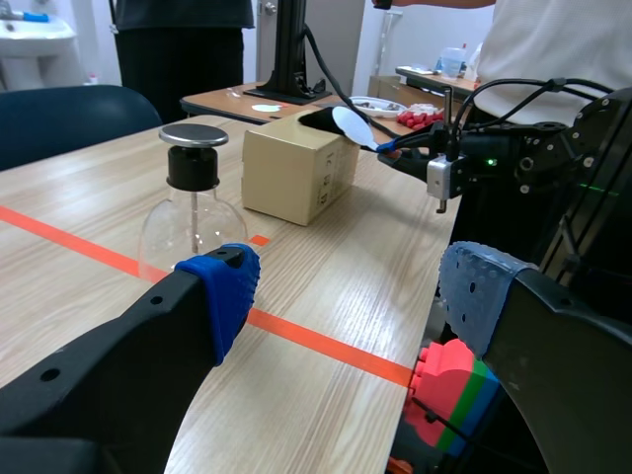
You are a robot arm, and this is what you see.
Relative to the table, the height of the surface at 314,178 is 2.6 inches.
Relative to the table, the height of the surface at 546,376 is 7.2 inches.
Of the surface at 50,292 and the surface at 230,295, the surface at 50,292 is lower.
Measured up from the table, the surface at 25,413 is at 7.4 inches.
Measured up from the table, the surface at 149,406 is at 6.6 inches.
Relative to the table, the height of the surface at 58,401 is 7.4 inches.
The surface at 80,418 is 7.2 inches above the table.
